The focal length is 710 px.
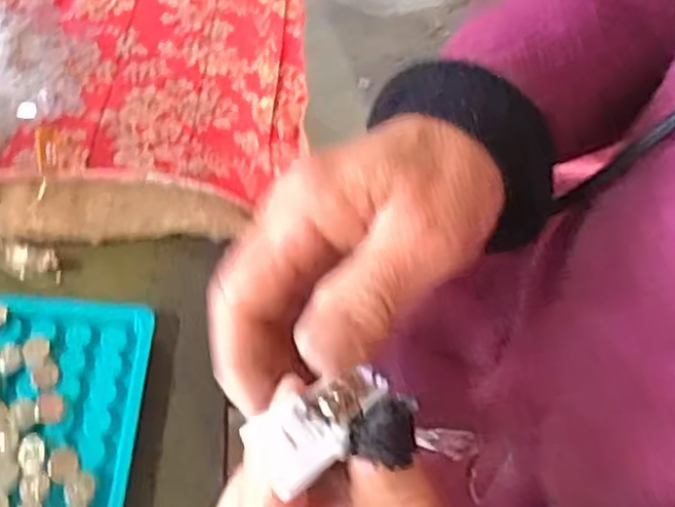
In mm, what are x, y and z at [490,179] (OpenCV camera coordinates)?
(50, -27, 249)

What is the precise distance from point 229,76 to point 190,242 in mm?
106

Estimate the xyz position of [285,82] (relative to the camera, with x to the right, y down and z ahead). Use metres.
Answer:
(-0.032, -0.103, 0.416)

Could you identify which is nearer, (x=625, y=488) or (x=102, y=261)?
(x=625, y=488)

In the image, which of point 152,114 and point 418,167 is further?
point 152,114

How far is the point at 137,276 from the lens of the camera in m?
0.328

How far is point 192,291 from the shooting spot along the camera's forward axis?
12.79 inches

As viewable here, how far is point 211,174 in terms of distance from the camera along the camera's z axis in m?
0.347

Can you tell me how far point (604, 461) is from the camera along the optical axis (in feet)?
0.892

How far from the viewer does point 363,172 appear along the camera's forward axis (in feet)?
0.794

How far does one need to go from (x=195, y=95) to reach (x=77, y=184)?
0.083m

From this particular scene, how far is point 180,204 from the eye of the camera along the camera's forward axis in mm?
337

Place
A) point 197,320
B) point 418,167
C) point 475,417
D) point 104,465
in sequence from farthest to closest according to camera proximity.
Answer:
point 475,417 > point 197,320 > point 104,465 > point 418,167

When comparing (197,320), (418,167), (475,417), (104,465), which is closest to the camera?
(418,167)

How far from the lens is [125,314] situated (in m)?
0.308

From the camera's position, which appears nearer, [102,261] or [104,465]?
[104,465]

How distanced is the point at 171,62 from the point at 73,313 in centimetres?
15.6

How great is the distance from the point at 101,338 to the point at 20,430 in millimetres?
48

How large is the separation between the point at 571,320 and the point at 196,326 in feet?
0.505

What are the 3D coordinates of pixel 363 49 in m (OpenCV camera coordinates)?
(0.050, -0.407, 1.386)

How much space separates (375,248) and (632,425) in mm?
103

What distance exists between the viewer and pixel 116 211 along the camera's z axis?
1.098ft

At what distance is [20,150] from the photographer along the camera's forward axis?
347mm
